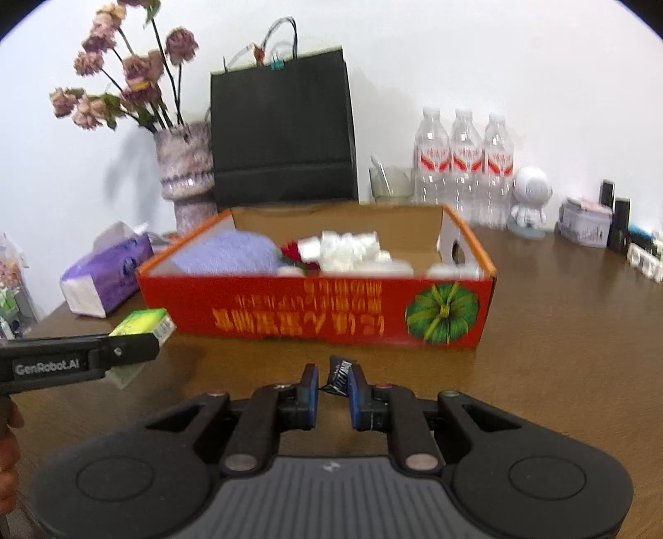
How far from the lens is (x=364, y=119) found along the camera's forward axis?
1.723 ft

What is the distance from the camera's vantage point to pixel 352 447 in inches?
7.04

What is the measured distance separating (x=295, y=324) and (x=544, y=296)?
0.968 ft

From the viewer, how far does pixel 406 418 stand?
0.075m

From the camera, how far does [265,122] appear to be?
18.05 inches

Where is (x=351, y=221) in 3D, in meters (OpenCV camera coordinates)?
(0.027, -0.112, 0.437)

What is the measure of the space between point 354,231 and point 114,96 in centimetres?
58.1

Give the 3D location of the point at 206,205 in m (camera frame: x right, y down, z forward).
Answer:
(-0.257, -0.190, 0.578)

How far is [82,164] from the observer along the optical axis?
66.4 cm

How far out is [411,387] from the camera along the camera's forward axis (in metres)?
0.219

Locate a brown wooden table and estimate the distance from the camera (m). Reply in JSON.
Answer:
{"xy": [560, 332], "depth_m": 0.251}

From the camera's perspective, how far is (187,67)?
0.500 metres

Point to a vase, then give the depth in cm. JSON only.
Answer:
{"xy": [187, 174], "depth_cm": 51.6}

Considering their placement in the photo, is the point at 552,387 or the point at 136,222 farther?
the point at 136,222

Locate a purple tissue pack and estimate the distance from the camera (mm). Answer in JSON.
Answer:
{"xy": [105, 276], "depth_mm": 331}

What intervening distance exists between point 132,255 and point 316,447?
1.246ft

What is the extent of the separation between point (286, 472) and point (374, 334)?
8.09 inches

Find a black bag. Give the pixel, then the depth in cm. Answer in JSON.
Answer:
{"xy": [284, 128], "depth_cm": 45.9}

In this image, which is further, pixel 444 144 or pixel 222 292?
pixel 444 144

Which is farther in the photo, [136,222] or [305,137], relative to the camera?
[136,222]

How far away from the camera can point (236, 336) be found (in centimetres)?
28.4

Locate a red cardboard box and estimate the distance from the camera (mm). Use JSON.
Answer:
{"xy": [314, 309], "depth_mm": 249}
